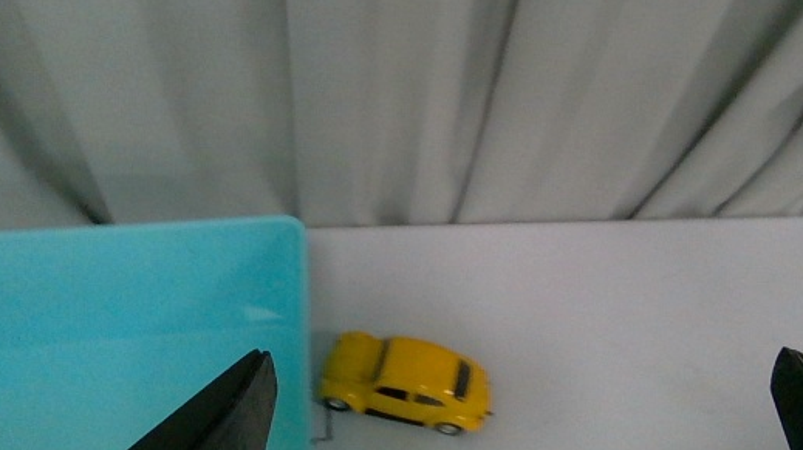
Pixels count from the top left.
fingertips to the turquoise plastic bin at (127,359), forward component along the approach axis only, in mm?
213 millimetres
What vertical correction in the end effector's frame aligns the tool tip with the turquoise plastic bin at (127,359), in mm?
down 195 millimetres
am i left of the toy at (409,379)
no
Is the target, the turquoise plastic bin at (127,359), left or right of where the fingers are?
left
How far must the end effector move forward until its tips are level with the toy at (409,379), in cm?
19.3 centimetres
